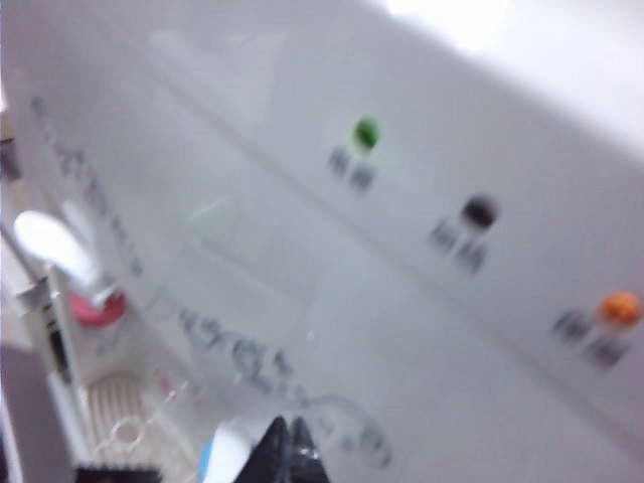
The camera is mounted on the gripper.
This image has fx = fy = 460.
**Question:** Is the red-collared tap near 95,302 positioned less than 20 cm from the arm's fingertips?
**Answer:** Yes.

